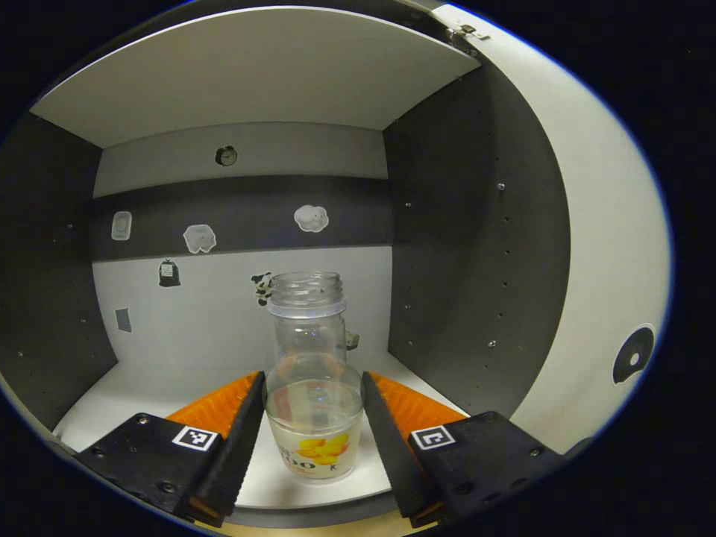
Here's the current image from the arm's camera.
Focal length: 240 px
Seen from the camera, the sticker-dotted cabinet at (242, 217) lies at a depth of 28.1 centimetres.
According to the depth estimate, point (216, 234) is 27.1 centimetres from the camera.
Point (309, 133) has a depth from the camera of 29.9 centimetres.
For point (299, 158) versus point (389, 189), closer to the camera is point (299, 158).
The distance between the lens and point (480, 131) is 17.1 centimetres.
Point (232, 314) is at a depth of 28.9 centimetres.
